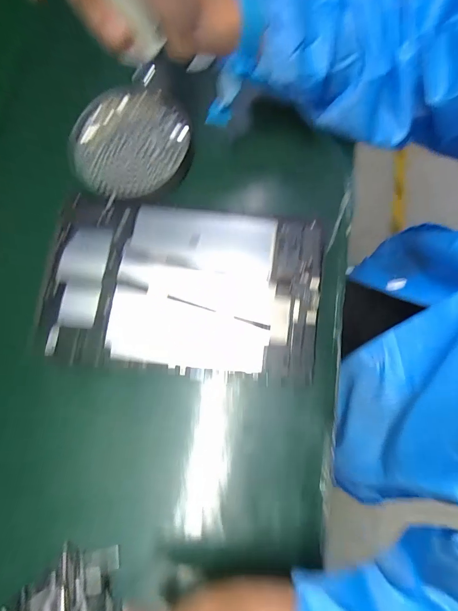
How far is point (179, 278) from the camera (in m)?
0.302
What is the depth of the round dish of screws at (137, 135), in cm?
34.7
